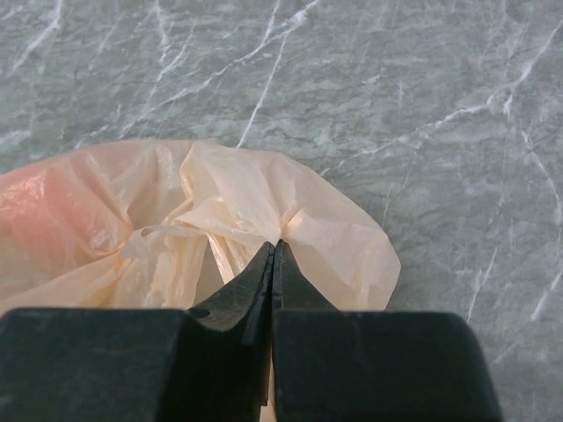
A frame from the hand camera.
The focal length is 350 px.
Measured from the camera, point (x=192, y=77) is 13 in away.
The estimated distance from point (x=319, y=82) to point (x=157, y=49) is 7 in.
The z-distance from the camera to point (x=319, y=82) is 13 in.
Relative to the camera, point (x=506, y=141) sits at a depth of 12 in.
